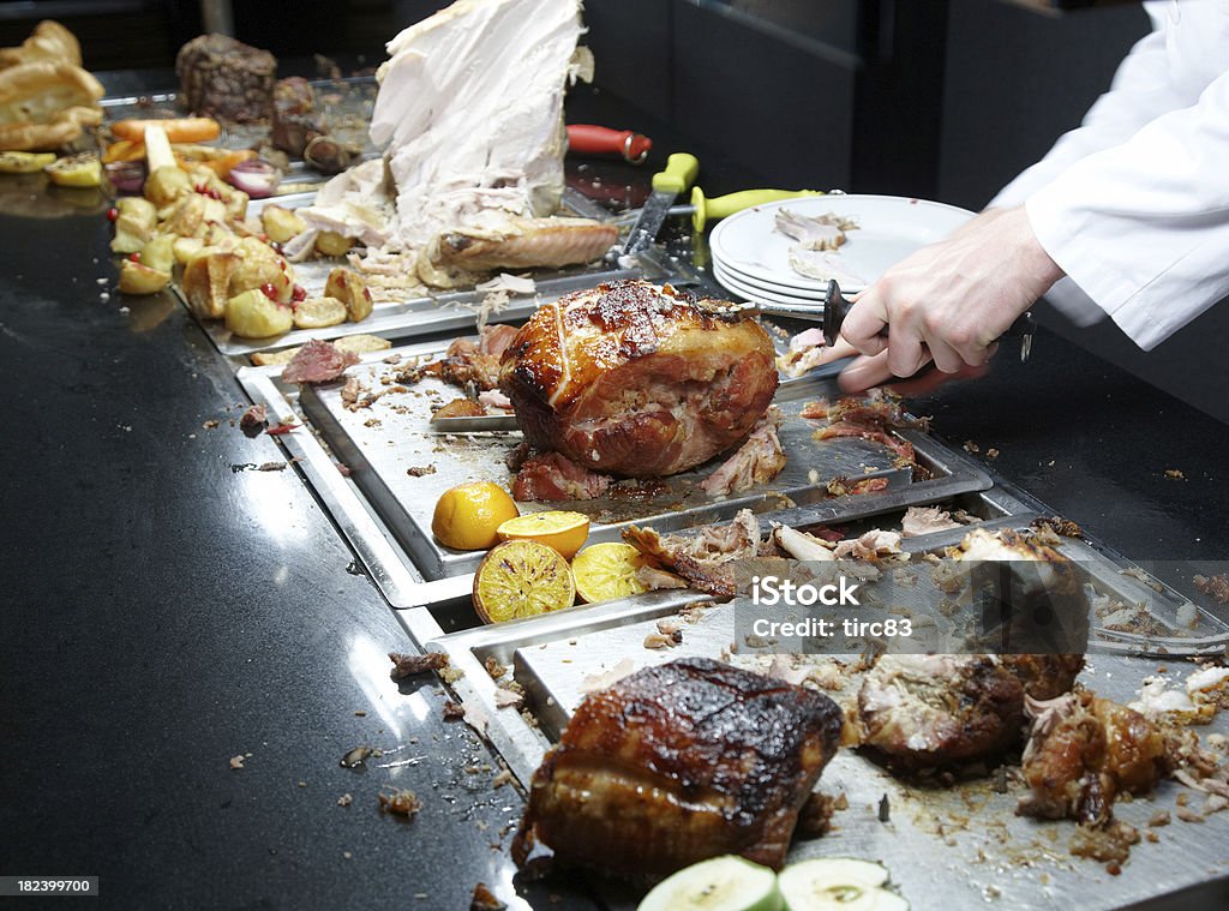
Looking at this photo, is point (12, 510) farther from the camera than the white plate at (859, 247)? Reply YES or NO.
NO

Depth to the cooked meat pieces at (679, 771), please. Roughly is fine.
122 cm

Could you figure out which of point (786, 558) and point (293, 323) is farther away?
point (293, 323)

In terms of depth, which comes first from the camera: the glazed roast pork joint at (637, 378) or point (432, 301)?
the glazed roast pork joint at (637, 378)

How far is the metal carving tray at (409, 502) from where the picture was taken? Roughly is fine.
161 cm

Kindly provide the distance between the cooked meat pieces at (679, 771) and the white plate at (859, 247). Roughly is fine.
91 cm

